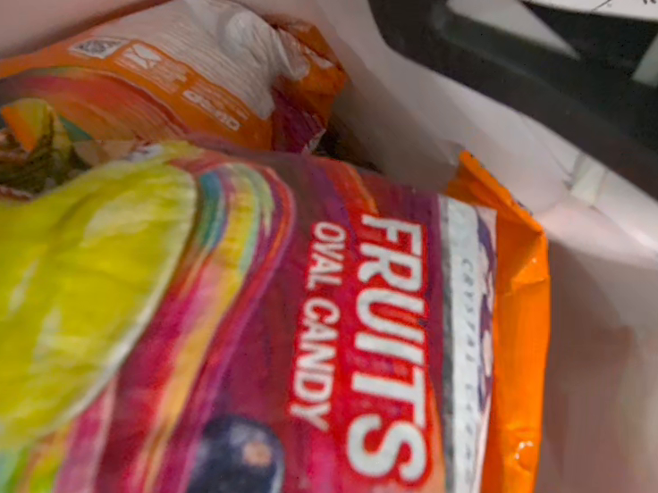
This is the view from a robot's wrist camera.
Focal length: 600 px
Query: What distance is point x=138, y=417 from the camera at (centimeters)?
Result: 7.4
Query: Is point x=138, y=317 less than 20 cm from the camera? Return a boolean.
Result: True
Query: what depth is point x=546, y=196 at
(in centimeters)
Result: 11.7
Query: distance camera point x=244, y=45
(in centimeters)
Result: 18.5
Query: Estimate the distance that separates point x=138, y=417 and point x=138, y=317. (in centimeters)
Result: 1.3
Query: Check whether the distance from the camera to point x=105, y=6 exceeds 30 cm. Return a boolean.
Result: False
